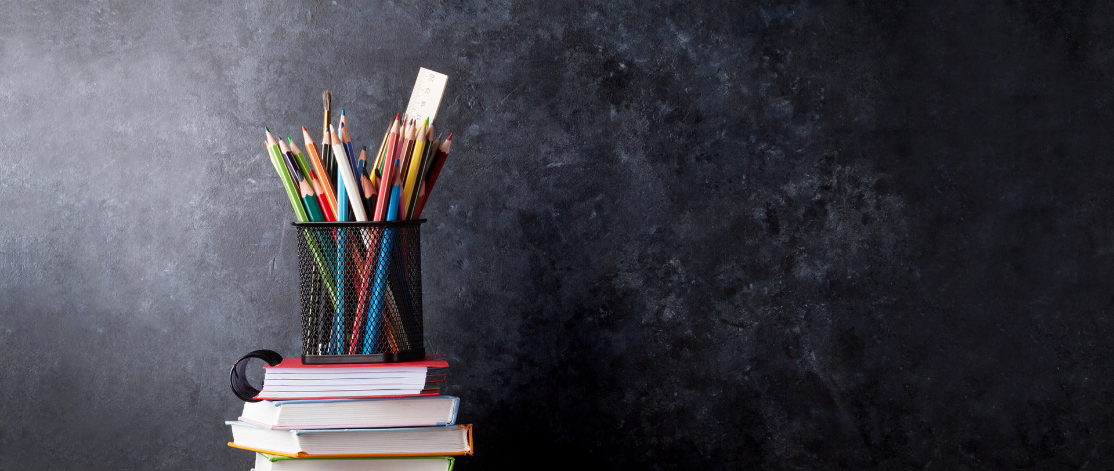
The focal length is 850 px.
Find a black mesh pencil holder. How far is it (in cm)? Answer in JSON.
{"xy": [360, 292], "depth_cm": 62.8}
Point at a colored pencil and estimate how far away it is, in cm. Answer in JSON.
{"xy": [387, 173], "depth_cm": 63.3}
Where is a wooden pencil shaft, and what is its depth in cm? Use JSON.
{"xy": [348, 180], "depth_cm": 62.3}
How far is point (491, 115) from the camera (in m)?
0.818
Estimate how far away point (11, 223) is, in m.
0.816
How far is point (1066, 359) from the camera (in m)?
0.792
